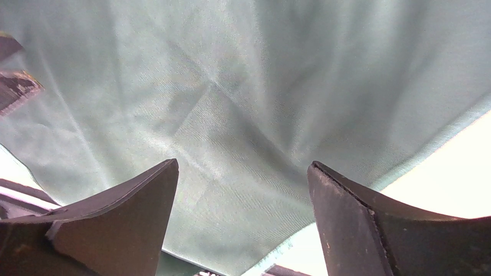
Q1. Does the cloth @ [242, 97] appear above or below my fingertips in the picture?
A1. Above

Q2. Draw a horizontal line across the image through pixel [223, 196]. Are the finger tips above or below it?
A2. Above

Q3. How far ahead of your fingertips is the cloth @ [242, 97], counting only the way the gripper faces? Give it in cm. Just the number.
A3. 4.4

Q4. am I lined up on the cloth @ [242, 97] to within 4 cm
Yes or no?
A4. Yes

